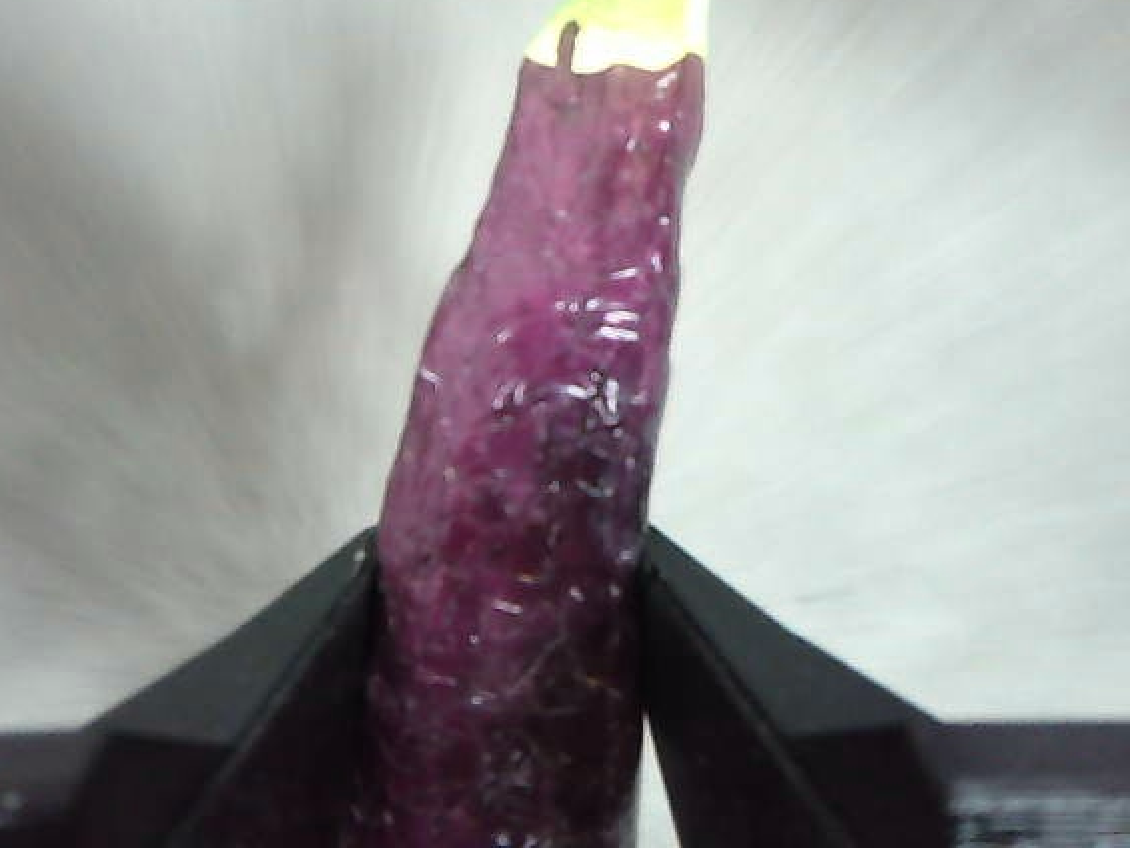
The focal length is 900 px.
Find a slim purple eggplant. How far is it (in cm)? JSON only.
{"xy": [542, 469], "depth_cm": 9.6}
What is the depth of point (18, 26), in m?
0.24
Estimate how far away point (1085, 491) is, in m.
0.26
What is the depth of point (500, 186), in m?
0.11
